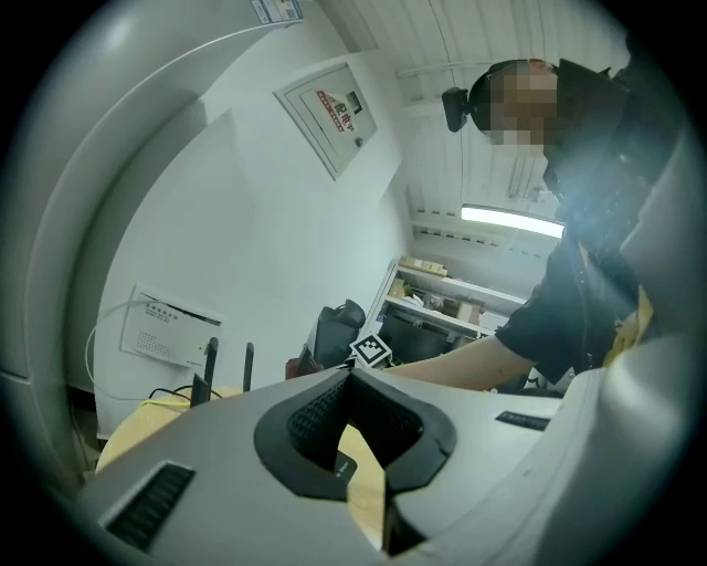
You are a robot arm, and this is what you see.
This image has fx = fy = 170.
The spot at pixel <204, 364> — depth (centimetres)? 44 centimeters
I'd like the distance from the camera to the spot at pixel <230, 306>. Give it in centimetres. 52 centimeters
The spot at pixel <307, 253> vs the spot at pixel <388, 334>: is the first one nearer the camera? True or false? true
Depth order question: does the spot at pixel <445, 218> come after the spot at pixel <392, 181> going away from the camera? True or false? true
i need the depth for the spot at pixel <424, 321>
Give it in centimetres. 219 centimeters
